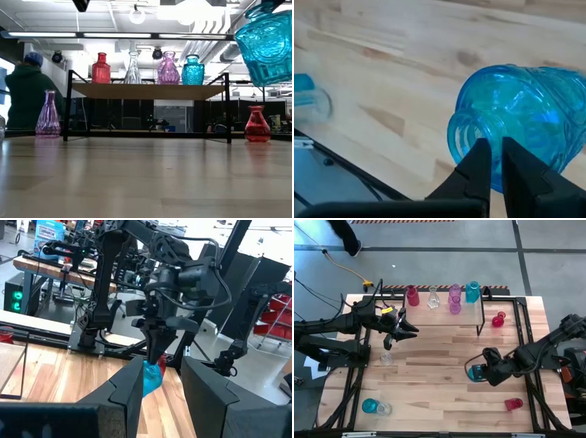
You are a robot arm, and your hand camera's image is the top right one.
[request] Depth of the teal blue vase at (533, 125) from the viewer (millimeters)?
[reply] I'd estimate 122 millimeters.
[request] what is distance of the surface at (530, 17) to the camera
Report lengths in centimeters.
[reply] The camera is 26.5 centimeters from the surface at (530, 17).
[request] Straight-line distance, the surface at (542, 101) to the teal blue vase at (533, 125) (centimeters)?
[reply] I'd say 1.4 centimeters.
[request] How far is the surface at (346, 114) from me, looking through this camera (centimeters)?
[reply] 49.0 centimeters from the camera.
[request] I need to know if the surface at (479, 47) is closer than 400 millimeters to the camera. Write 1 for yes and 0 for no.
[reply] 1
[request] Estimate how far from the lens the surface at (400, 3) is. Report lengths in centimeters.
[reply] It's about 36.9 centimeters away.
